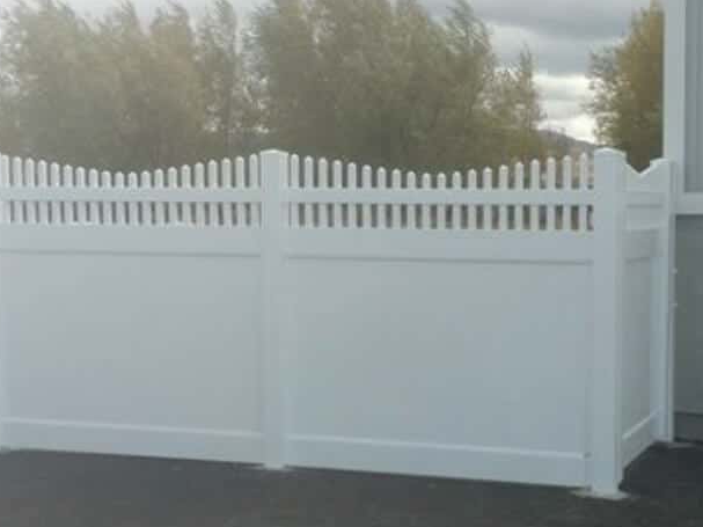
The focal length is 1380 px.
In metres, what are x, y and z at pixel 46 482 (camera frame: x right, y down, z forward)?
(-1.67, 1.20, 7.57)

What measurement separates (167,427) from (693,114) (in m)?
3.81

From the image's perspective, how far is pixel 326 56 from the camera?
41355 millimetres

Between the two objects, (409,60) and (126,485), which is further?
(409,60)

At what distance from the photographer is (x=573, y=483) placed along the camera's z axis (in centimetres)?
718

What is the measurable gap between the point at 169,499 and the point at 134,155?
3408 centimetres

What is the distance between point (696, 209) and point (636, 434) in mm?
1626

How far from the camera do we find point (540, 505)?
6.84 metres

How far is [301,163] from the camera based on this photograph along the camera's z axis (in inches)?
368

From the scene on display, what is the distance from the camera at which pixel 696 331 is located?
28.6ft

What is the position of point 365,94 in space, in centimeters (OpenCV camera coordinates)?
(40, -476, 3918)

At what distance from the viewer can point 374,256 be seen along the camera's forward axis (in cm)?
761

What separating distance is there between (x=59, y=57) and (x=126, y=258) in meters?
35.4

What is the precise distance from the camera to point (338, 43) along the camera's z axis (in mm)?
41361

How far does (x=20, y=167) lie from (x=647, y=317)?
12.9ft

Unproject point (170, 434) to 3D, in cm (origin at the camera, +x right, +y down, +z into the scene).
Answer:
(-107, 101, 814)

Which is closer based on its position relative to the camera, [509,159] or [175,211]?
[175,211]

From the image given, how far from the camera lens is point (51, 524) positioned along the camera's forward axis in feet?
21.7

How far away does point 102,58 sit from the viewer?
1625 inches

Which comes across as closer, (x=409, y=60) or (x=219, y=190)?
(x=219, y=190)

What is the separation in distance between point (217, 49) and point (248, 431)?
119 ft
